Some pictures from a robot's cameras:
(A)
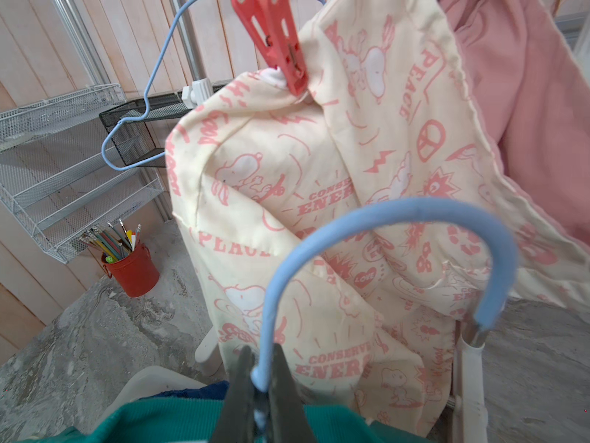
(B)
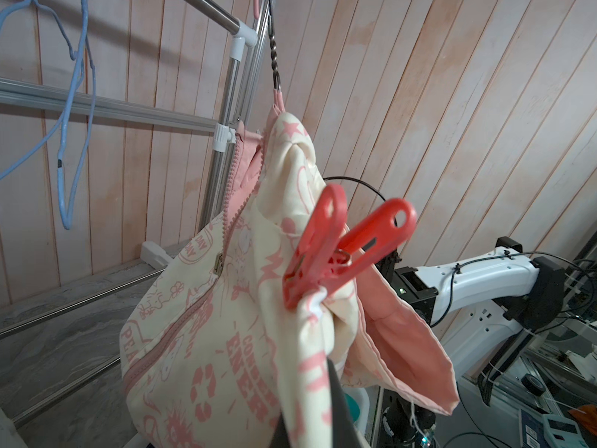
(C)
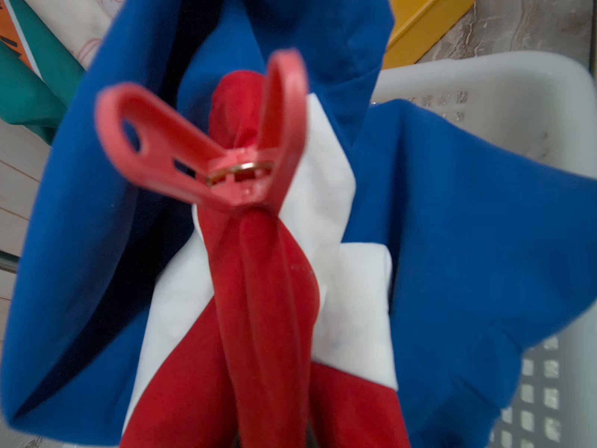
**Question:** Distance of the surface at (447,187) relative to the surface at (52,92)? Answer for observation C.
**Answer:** Estimated: 26.6 cm.

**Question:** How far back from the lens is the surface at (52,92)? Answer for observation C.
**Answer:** 17.2 cm from the camera.

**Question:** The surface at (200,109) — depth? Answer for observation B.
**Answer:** 74.3 cm or so.

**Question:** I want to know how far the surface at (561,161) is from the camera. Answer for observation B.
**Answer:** Maybe 55.4 cm.

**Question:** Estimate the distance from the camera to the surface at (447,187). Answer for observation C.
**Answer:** About 11.0 cm from the camera.

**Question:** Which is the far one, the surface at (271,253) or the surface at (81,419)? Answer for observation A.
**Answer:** The surface at (81,419), it's more distant.

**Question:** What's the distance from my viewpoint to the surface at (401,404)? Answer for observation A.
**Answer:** Looks like 33.2 cm.

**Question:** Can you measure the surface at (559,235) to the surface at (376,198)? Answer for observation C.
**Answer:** Approximately 6.1 cm.

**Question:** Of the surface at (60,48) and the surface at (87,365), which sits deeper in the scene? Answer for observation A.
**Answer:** The surface at (60,48) is further.

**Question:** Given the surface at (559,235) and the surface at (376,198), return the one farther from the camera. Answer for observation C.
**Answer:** It's the surface at (376,198).

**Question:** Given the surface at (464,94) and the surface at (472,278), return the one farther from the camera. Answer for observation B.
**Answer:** The surface at (464,94), it's more distant.

